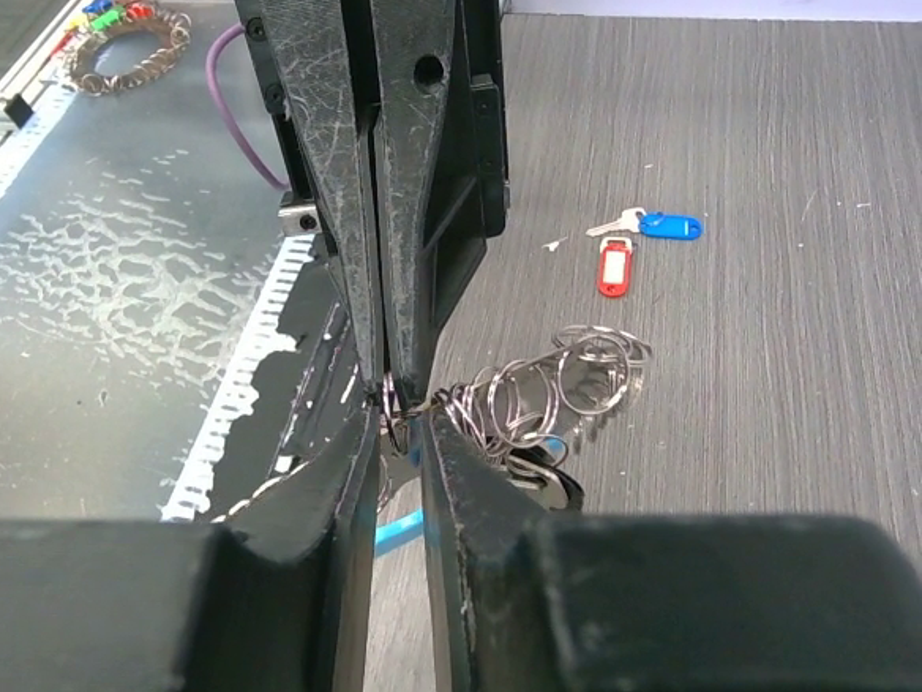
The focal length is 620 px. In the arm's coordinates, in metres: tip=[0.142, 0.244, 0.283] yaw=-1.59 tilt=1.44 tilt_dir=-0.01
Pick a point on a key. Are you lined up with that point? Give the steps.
Key: at (632, 215)
Spot straight below the gripper: (399, 422)
Offset right in the image ≈ 0.165 m
Offset up in the image ≈ 0.303 m
Image right, in the arm's axes = (cos(yaw), sin(yaw)) = (cos(-1.59), sin(-1.59)) = (-0.019, -1.000)
Image up, in the arm's axes = (-sin(yaw), cos(yaw)) = (1.000, -0.019)
Move = offset right × image right + offset up × image up = 0.165 × (-0.019, -1.000) + 0.303 × (1.000, -0.019) = (0.300, -0.171) m
Target = tip + move = (0.142, 0.244) + (0.300, -0.171) = (0.442, 0.073) m
Length of the move = √(0.300² + (-0.171)²) = 0.345 m
Lined up (within 0.02 m)? 0.345 ≥ 0.02, so no
